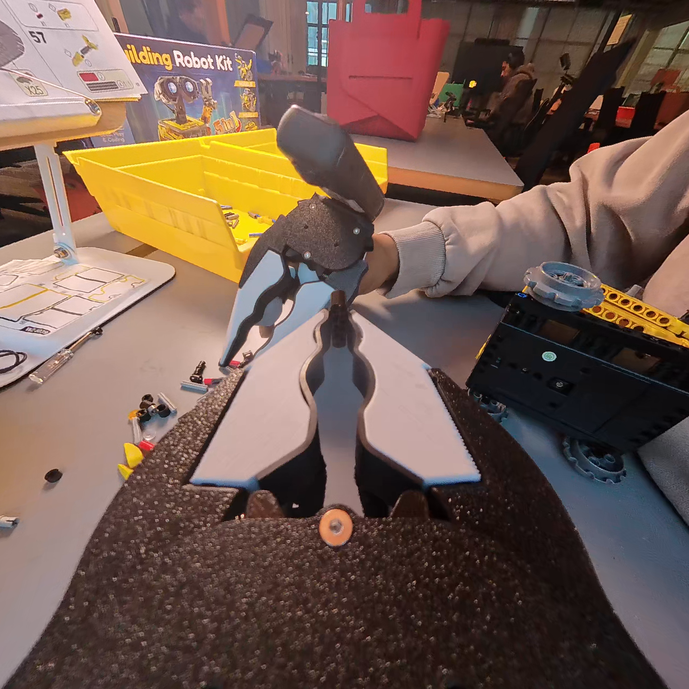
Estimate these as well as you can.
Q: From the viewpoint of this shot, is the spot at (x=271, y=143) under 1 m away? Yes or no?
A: yes
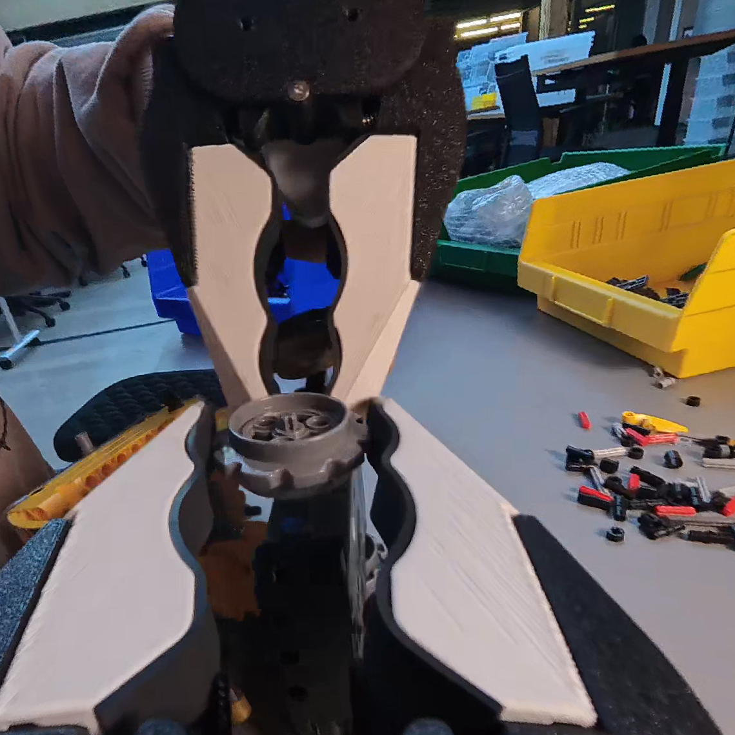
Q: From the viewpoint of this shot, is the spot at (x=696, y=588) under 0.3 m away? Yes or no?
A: yes
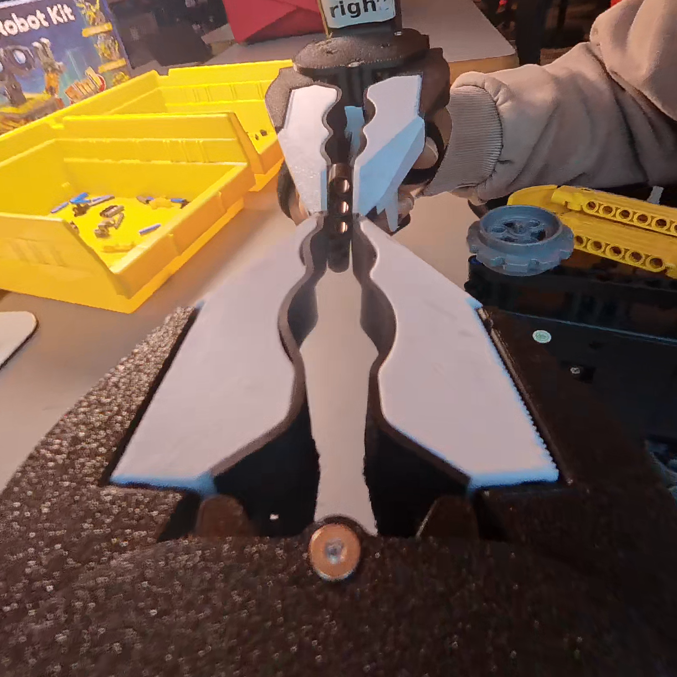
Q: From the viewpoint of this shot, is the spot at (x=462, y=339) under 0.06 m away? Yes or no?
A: no
